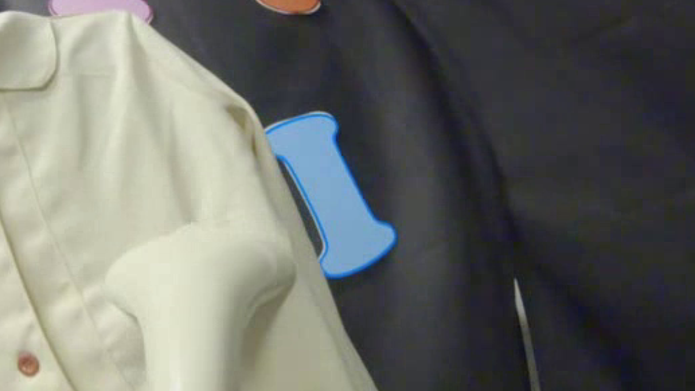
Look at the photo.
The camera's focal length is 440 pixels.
Pixel (x=93, y=145) has a depth from the camera of 26.7 centimeters.
Taking depth into account, pixel (x=269, y=117) and the white garment steamer @ (x=198, y=354) are 65.7 centimeters apart.
The depth of pixel (x=39, y=225) exceeds that of the white garment steamer @ (x=198, y=354) by 9.0 centimeters.
The distance between the lens and pixel (x=328, y=77) is 84.2 centimeters.
The Euclidean distance from pixel (x=328, y=77) to pixel (x=265, y=81) measures 13.2 centimeters.
The distance of pixel (x=62, y=324) from pixel (x=39, y=225) is about 7.6 centimeters.
